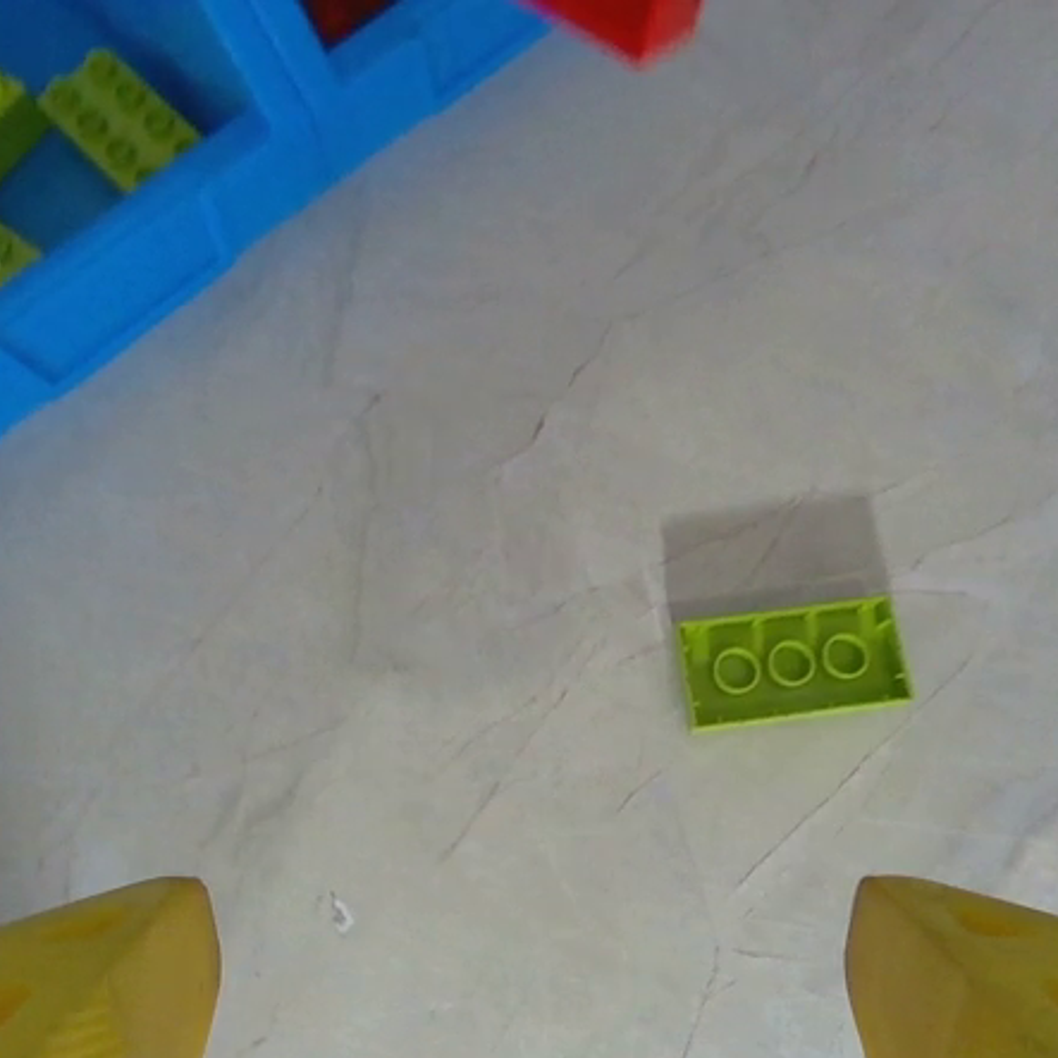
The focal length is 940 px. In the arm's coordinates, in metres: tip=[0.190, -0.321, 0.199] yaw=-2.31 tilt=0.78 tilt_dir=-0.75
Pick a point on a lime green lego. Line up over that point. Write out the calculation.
Lime green lego: pixel (794, 667)
Where the gripper would land: (521, 909)
Error right in the image ≈ 0.079 m
Error up in the image ≈ 0.066 m
Image right, in the arm's axes = (cos(yaw), sin(yaw)) = (cos(-2.31), sin(-2.31)) = (-0.674, -0.739)
Image up, in the arm's axes = (-sin(yaw), cos(yaw)) = (0.739, -0.674)
Move = error right × image right + error up × image up = 0.079 × (-0.674, -0.739) + 0.066 × (0.739, -0.674) = (-0.004, -0.103) m
Goal = tip + move = (0.190, -0.321) + (-0.004, -0.103) = (0.186, -0.424) m
Distance to move = √((-0.004)² + (-0.103)²) = 0.103 m
Already lined up (within 0.02 m)? 0.103 ≥ 0.02, so no
